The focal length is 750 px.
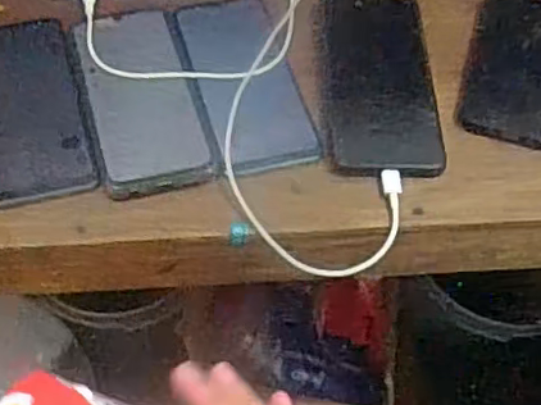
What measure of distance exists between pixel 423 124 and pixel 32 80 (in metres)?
0.281

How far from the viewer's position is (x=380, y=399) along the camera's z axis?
86.9 centimetres

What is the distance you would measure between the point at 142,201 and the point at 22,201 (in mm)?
81

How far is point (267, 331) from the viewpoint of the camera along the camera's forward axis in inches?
34.78

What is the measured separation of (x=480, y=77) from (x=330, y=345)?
40.6 cm

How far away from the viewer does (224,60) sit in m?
0.564

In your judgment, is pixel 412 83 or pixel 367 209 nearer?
pixel 367 209

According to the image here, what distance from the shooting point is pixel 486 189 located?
530mm

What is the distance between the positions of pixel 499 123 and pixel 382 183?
0.104m

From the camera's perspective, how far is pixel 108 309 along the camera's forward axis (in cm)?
82.5

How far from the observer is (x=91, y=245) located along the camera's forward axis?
1.618 ft

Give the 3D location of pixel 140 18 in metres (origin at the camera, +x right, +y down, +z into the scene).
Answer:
(-0.101, -0.141, 0.577)

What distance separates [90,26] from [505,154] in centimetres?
31.6

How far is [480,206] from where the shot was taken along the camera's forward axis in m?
0.522

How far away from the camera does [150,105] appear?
0.536 metres

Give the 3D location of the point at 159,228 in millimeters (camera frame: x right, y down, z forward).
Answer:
(-74, 18, 497)

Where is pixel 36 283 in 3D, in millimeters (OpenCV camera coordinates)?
(-158, 55, 495)

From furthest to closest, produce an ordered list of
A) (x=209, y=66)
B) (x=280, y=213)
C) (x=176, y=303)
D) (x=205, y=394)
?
(x=176, y=303)
(x=209, y=66)
(x=280, y=213)
(x=205, y=394)

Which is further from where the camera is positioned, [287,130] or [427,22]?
[427,22]

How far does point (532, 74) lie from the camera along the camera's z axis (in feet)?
1.894

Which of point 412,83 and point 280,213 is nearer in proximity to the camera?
point 280,213

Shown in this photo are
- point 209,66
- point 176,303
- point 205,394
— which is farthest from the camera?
point 176,303

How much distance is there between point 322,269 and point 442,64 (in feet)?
0.620
